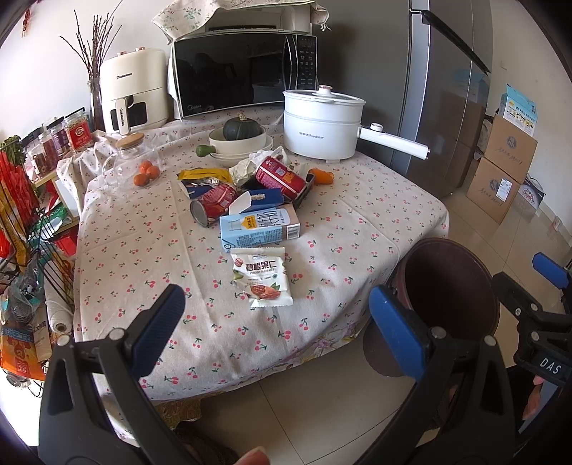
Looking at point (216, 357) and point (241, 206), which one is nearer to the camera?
point (216, 357)

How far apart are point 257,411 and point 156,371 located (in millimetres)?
332

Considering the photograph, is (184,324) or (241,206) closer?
(184,324)

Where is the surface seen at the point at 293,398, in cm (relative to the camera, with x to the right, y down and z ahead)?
(3.9, 40.7, 39.5)

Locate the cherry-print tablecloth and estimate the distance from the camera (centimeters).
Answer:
(142, 250), 33.0 centimeters

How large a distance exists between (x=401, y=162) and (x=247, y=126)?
0.501 meters

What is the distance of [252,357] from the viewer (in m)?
0.234

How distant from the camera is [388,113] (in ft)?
1.944

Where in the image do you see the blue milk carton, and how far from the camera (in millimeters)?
(259, 229), 320 millimeters

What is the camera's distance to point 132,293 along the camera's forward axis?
0.265 meters

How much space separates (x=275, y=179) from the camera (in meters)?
0.365

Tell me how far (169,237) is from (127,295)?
132mm

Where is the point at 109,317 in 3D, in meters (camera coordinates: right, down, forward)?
(-0.241, 0.134, 0.227)

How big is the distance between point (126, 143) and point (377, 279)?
60.6 cm

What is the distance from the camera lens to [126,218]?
39.3 centimetres

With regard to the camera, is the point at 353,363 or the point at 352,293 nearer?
the point at 352,293

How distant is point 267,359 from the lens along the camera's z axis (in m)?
0.241

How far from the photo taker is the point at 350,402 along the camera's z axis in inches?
14.79

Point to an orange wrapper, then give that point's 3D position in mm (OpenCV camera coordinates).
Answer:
(321, 175), at (98, -105, 459)

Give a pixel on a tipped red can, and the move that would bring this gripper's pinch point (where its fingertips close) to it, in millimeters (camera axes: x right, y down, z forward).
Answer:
(212,204), offset (-113, -72, 248)

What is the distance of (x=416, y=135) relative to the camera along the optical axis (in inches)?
20.83

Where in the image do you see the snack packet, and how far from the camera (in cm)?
(261, 281), 28.8 cm
